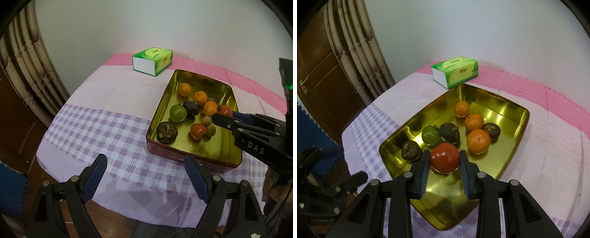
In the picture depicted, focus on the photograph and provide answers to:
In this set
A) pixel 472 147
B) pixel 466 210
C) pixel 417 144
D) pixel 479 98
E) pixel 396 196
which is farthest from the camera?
pixel 479 98

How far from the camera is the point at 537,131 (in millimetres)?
186

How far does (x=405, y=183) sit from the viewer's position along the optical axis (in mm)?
67

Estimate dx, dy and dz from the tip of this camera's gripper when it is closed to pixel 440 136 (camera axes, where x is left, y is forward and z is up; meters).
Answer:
(0.008, 0.078, 0.014)

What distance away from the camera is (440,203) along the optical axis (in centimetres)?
14.5

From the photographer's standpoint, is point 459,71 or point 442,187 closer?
point 442,187

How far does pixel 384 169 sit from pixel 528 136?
12.05 inches

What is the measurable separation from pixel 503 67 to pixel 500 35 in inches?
5.13

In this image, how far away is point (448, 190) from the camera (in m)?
0.159

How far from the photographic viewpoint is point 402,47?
2.084 feet

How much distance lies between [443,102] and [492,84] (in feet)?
0.615

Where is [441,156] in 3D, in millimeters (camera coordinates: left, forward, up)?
(2, 102, -30)

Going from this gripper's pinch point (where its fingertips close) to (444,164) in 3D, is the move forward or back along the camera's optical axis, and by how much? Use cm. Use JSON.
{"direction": "back", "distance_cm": 2.8}

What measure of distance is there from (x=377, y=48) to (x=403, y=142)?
1.108 m

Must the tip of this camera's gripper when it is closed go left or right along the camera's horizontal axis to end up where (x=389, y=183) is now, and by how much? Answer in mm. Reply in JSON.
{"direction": "left", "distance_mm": 43}

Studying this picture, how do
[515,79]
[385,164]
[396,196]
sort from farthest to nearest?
1. [515,79]
2. [385,164]
3. [396,196]

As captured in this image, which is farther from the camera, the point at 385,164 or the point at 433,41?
the point at 433,41

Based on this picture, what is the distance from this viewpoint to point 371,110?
0.359m

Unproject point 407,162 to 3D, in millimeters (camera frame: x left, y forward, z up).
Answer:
(71, 203, -74)

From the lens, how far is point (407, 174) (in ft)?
0.253

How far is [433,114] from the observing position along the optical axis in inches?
9.95

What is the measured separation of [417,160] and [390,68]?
1.114 meters

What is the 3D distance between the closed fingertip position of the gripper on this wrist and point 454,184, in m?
0.072

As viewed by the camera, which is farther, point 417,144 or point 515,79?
point 515,79

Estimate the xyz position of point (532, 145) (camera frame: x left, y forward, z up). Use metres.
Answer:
(-0.175, 0.171, -0.042)

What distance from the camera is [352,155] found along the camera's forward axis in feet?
0.781

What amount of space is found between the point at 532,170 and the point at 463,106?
19.1 cm
